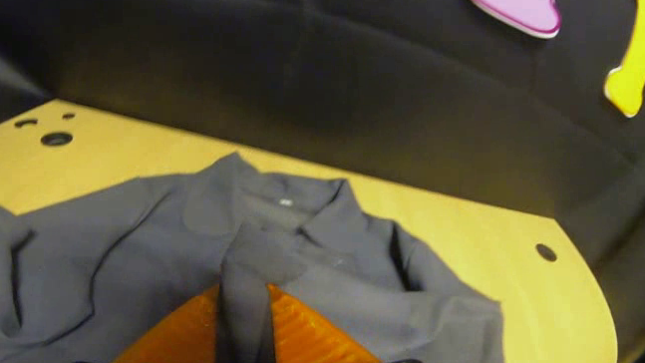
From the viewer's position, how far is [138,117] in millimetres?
446

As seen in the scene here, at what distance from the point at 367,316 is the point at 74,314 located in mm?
237

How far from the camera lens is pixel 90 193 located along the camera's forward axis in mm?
286

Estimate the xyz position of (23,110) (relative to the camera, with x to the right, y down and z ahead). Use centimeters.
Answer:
(-54.0, -14.1, 38.0)

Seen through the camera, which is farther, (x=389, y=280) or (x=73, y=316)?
(x=389, y=280)

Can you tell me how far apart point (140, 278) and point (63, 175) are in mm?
202

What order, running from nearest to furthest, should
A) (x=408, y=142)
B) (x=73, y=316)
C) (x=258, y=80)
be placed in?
(x=73, y=316) → (x=258, y=80) → (x=408, y=142)

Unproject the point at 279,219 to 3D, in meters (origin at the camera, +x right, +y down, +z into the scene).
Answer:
(-0.049, 0.051, 0.370)

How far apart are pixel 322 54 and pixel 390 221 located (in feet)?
0.817

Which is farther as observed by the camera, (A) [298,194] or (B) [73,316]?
(A) [298,194]

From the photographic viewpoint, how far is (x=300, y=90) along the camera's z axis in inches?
15.85

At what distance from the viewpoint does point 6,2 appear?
0.235 m

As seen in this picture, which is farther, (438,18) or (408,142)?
(408,142)

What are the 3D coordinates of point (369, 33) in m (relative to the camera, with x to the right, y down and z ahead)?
(0.065, -0.193, 0.339)

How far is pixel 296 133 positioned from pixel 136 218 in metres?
0.261

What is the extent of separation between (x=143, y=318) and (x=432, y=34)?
0.440 meters

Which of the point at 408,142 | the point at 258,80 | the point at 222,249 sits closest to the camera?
the point at 222,249

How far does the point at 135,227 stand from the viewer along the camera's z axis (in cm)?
28.3

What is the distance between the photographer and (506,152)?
1.516 feet

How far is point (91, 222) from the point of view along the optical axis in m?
0.254

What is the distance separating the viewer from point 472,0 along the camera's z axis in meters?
0.296

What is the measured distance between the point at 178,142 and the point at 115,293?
300mm

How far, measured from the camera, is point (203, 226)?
322 millimetres
